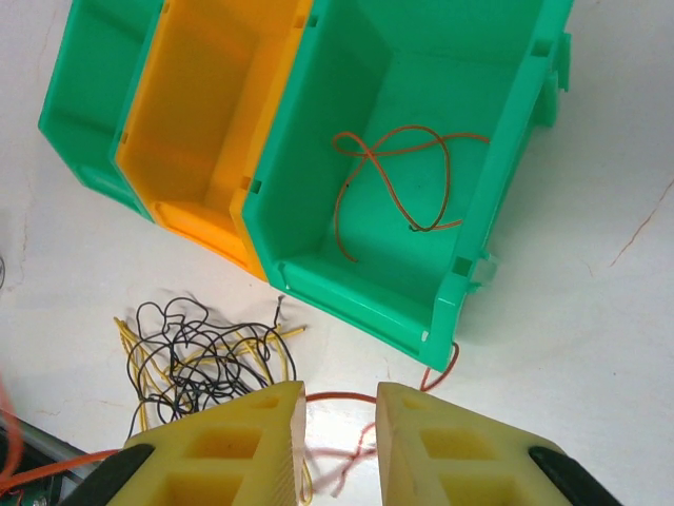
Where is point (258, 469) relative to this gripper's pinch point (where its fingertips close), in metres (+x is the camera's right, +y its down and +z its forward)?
(-0.012, -0.003, -0.036)

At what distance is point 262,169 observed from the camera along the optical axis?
21.5 cm

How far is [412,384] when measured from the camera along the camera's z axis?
24.9cm

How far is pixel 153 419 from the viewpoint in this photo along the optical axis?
1.163ft

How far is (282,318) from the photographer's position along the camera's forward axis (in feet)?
0.98

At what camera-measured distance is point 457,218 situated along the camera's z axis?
0.790 feet

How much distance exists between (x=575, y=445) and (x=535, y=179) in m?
0.14

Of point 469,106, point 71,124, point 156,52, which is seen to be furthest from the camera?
point 71,124

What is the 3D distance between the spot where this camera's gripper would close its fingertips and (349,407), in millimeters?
186

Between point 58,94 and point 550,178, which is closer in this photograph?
point 550,178

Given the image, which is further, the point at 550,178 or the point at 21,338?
the point at 21,338

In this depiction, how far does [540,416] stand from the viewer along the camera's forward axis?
0.21 metres

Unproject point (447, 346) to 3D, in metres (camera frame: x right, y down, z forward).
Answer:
(0.051, 0.043, 0.190)

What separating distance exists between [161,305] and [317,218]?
0.605ft

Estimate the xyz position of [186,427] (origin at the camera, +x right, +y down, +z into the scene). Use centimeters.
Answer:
(-2.5, 2.9, 6.9)

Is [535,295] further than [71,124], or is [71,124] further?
[71,124]

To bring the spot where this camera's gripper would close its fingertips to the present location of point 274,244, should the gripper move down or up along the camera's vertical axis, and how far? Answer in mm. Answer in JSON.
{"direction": "up", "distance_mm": 39}

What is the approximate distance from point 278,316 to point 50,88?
0.867 ft

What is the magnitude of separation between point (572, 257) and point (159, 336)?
32.1 cm

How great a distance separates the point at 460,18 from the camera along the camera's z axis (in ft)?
0.65

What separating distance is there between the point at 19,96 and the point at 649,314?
68.2 cm

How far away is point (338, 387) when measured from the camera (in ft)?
0.90

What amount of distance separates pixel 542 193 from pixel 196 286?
265 millimetres

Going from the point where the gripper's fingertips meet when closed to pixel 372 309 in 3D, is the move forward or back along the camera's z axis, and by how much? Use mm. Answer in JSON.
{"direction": "forward", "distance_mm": 123}

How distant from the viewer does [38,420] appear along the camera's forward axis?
1.451ft

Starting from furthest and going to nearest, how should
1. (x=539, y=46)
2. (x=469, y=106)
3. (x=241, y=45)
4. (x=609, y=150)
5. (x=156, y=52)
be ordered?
1. (x=241, y=45)
2. (x=156, y=52)
3. (x=469, y=106)
4. (x=609, y=150)
5. (x=539, y=46)

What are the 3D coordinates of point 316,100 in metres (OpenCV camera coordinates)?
(-0.010, -0.082, 0.222)
